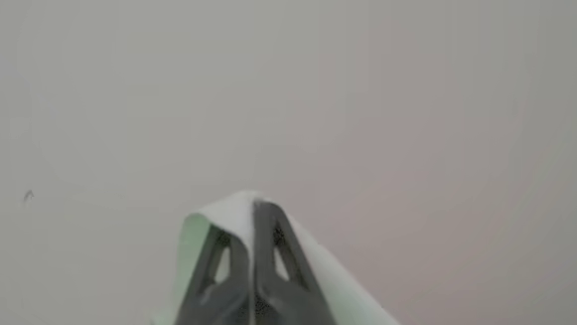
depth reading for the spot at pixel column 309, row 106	303mm
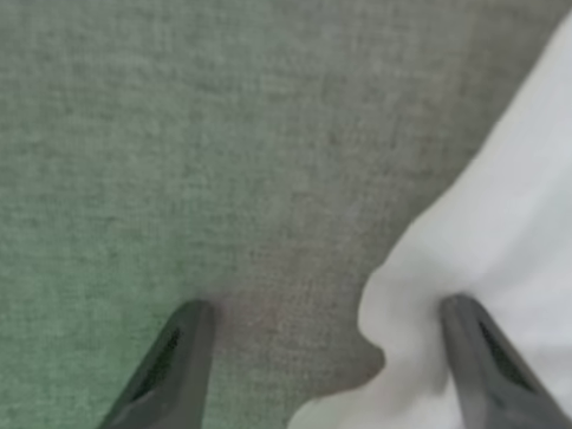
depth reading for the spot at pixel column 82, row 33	79mm
